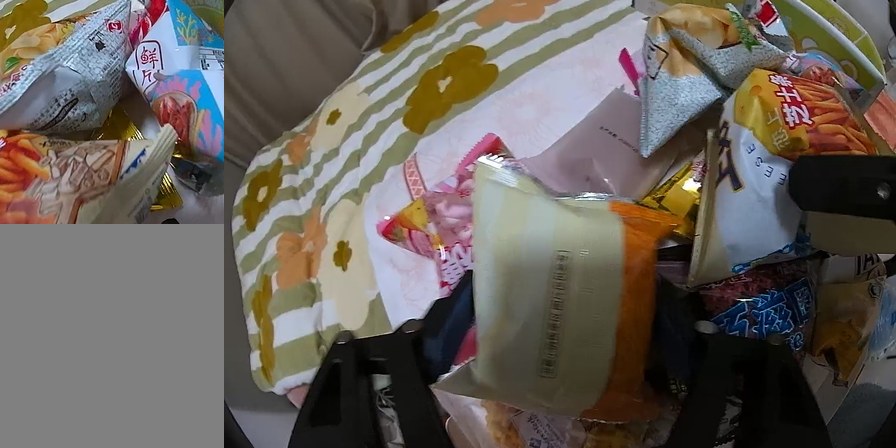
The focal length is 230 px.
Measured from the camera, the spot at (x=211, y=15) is 135 millimetres away.
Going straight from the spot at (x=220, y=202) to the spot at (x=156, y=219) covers 55 millimetres.
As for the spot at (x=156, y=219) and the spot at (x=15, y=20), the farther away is the spot at (x=15, y=20).
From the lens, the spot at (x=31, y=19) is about 616 millimetres away.
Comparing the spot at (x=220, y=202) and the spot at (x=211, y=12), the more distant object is the spot at (x=220, y=202).
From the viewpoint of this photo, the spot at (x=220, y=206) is 157 millimetres away.
